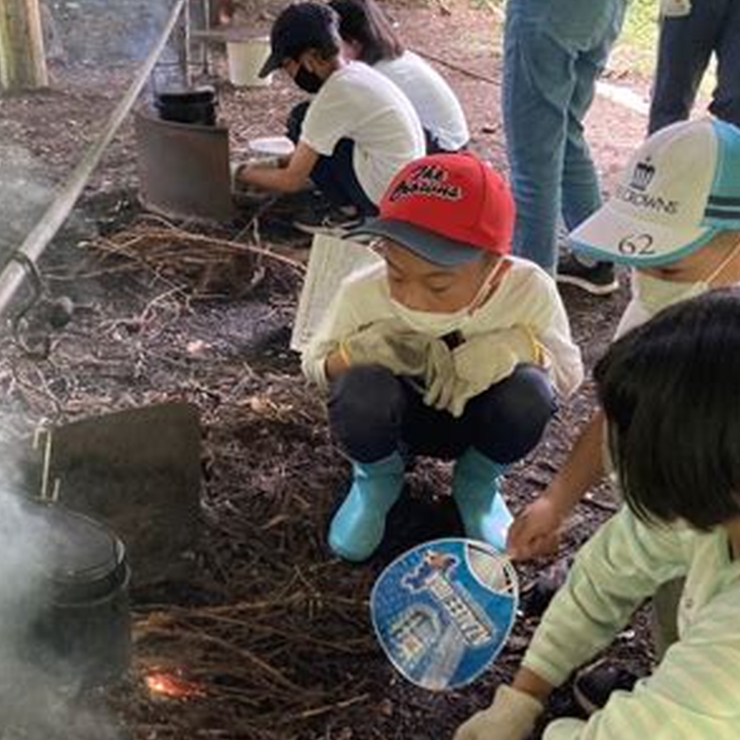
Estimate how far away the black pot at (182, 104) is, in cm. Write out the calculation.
Endpoints: (154, 105), (217, 105)
Real span ~ 29.0 cm
Apparent span = 217 - 154 = 63 px
Focal length ~ 1030 px
Depth = focal length * real span / apparent span = 1030 * 29.0 / 63 = 474.1 cm
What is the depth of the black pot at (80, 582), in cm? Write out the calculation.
Endpoints: (82, 513), (82, 682)
Real span ~ 33.0 cm
Apparent span = 682 - 513 = 169 px
Depth = focal length * real span / apparent span = 1030 * 33.0 / 169 = 201.1 cm
